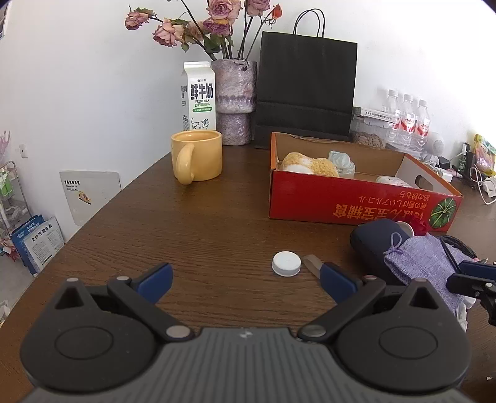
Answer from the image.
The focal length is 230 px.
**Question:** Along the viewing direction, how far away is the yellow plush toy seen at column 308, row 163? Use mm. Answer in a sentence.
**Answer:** Seen from the camera, the yellow plush toy seen at column 308, row 163 lies at a depth of 361 millimeters.

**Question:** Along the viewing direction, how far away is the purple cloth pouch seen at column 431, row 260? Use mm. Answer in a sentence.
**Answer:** Seen from the camera, the purple cloth pouch seen at column 431, row 260 lies at a depth of 171 millimeters.

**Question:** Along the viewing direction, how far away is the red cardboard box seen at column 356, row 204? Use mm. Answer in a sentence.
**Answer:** Seen from the camera, the red cardboard box seen at column 356, row 204 lies at a depth of 284 millimeters.

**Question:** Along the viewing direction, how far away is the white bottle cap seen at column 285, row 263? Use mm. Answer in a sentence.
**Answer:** Seen from the camera, the white bottle cap seen at column 285, row 263 lies at a depth of 226 millimeters.

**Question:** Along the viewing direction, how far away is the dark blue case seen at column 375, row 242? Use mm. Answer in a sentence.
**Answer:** Seen from the camera, the dark blue case seen at column 375, row 242 lies at a depth of 215 millimeters.

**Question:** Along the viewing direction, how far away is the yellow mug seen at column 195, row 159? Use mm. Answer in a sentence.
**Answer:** Seen from the camera, the yellow mug seen at column 195, row 159 lies at a depth of 387 millimeters.

